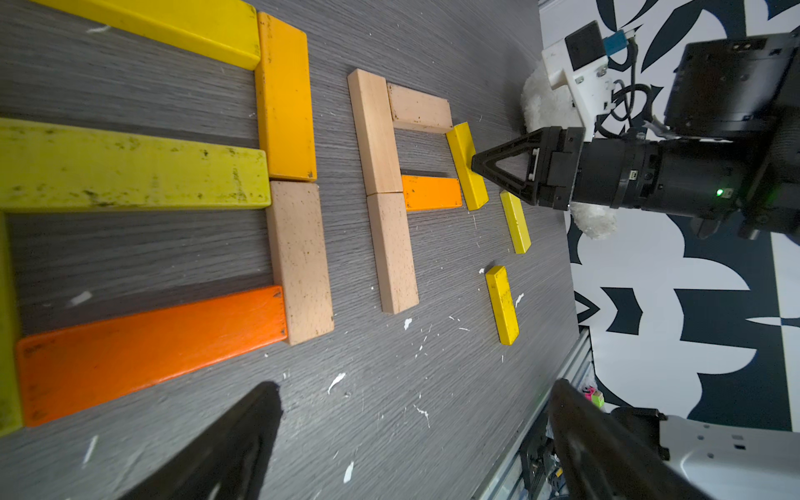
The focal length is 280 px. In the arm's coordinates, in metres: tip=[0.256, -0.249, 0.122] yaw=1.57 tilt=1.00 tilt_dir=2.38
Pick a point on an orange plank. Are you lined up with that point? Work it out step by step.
Orange plank: pixel (81, 365)
Where the gripper would land if lowered vertically: (277, 355)
Error right in the image: about -0.078 m
Error up in the image: about 0.009 m, after correcting for the viewing angle (in raw pixels, the point is below the landing spot)
Image right, in the arm's axes = (cos(yaw), sin(yaw)) = (cos(1.57), sin(1.57)) = (0.001, 1.000)
Image up, in the arm's axes = (-sin(yaw), cos(yaw)) = (-1.000, 0.001)
Move = error right * image right + error up * image up = -0.078 * (0.001, 1.000) + 0.009 * (-1.000, 0.001) = (-0.009, -0.078) m
New position = tip + move = (0.256, -0.249) + (-0.009, -0.078) = (0.247, -0.327) m
Distance to move = sqrt((-0.009)^2 + (-0.078)^2) = 0.079 m
Lined up (within 0.02 m)? 0.079 >= 0.02, so no
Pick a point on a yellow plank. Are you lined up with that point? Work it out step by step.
Yellow plank: pixel (140, 163)
Where the gripper would land if lowered vertically: (277, 355)
Error right in the image: about -0.072 m
Error up in the image: about 0.085 m
Image right, in the arm's axes = (cos(yaw), sin(yaw)) = (cos(1.57), sin(1.57)) = (0.001, 1.000)
Image up, in the arm's axes = (-sin(yaw), cos(yaw)) = (-1.000, 0.001)
Move = error right * image right + error up * image up = -0.072 * (0.001, 1.000) + 0.085 * (-1.000, 0.001) = (-0.085, -0.072) m
New position = tip + move = (0.256, -0.249) + (-0.085, -0.072) = (0.171, -0.321) m
Distance to move = sqrt((-0.085)^2 + (-0.072)^2) = 0.111 m
Lined up (within 0.02 m)? 0.111 >= 0.02, so no
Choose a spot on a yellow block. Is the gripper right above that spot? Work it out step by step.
Yellow block: pixel (459, 138)
Where the gripper would land if lowered vertically: (277, 355)
Error right in the image: about 0.169 m
Error up in the image: about 0.190 m
Image right, in the arm's axes = (cos(yaw), sin(yaw)) = (cos(1.57), sin(1.57)) = (0.001, 1.000)
Image up, in the arm's axes = (-sin(yaw), cos(yaw)) = (-1.000, 0.001)
Move = error right * image right + error up * image up = 0.169 * (0.001, 1.000) + 0.190 * (-1.000, 0.001) = (-0.190, 0.169) m
New position = tip + move = (0.256, -0.249) + (-0.190, 0.169) = (0.066, -0.080) m
Distance to move = sqrt((-0.190)^2 + 0.169^2) = 0.254 m
Lined up (within 0.02 m)? 0.254 >= 0.02, so no
